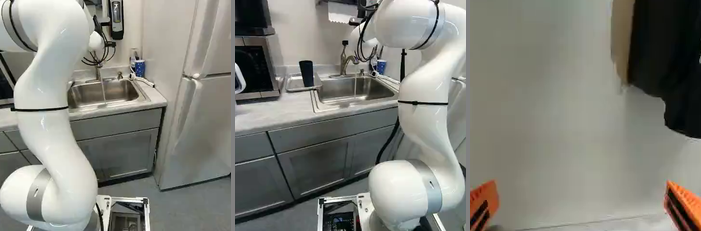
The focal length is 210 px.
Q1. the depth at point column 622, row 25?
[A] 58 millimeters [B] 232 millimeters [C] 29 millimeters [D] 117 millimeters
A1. [B]

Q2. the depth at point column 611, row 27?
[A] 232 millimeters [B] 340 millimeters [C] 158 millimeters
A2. [A]

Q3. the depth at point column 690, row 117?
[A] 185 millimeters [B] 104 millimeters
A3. [A]

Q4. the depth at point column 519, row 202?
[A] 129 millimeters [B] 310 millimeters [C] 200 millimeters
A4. [B]

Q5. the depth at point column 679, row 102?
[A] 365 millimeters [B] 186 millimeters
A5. [B]

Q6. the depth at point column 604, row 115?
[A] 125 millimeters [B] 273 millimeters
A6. [B]

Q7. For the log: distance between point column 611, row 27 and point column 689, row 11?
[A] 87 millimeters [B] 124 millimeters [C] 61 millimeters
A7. [A]

